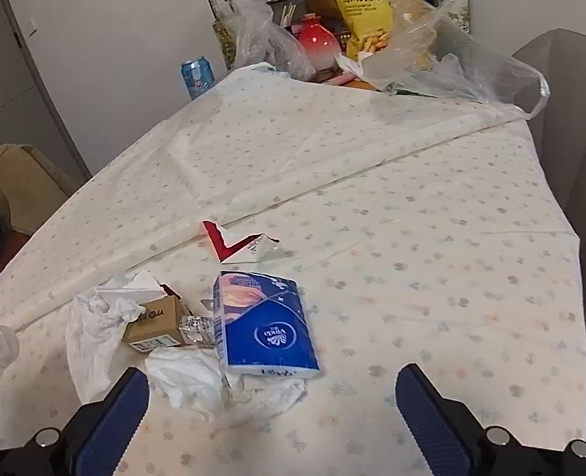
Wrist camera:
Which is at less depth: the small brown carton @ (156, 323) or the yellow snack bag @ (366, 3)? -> small brown carton
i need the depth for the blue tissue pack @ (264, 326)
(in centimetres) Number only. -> 18.5
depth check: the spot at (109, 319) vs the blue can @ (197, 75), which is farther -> blue can @ (197, 75)
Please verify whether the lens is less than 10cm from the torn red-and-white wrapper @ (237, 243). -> No.
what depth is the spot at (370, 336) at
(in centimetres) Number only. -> 20.4
